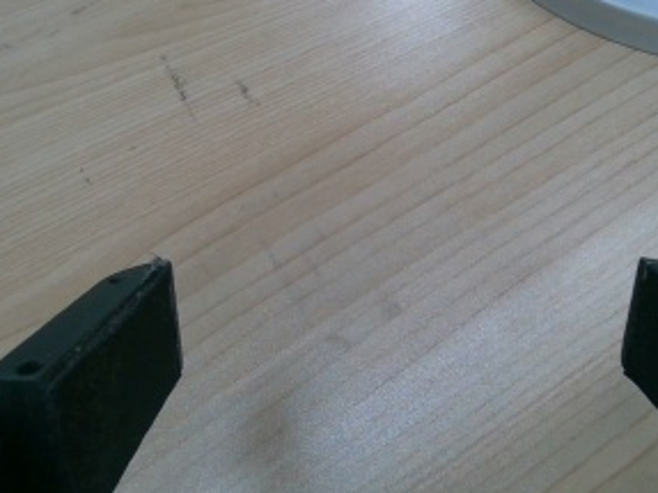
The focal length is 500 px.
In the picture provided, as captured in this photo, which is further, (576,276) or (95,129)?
(95,129)

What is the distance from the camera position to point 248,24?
0.674 ft

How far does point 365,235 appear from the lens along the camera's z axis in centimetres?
15.0

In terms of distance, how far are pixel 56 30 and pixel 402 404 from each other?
0.702ft

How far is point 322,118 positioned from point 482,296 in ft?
0.275

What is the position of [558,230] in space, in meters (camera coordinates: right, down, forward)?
(0.066, -0.005, 0.141)

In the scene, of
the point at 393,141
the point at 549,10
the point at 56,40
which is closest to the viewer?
the point at 393,141

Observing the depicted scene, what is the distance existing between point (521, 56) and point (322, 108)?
0.244 ft

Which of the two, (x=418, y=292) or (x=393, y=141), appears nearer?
(x=418, y=292)

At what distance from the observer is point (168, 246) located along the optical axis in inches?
6.20

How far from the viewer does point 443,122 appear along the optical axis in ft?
0.546

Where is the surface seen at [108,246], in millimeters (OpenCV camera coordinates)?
(-70, 0, 161)

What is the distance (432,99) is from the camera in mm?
172

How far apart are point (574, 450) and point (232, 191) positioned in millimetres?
122

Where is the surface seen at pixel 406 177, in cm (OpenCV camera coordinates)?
(2.5, -2.2, 15.8)

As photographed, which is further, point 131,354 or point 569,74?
point 569,74

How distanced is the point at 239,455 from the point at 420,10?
0.172m

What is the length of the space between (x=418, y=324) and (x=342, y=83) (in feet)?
0.313

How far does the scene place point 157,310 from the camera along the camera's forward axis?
3.50 inches

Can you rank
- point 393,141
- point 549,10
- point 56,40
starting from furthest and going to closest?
point 56,40 → point 549,10 → point 393,141

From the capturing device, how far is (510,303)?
5.23 inches

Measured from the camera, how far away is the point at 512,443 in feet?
0.381

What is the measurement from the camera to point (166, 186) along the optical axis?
16.9 centimetres
